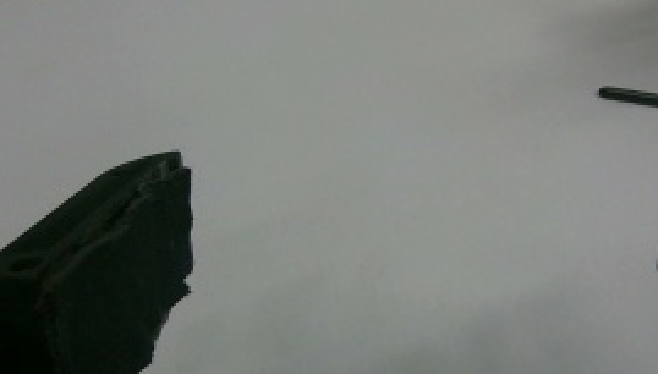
* **pixel (532, 147) observed depth:** 240 millimeters
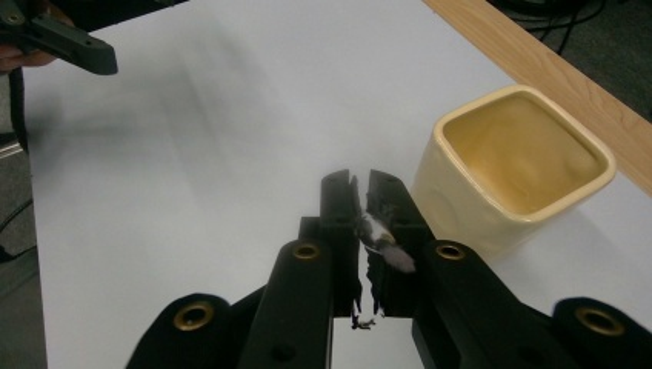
* **pixel (560, 335) observed depth:** 56 millimeters
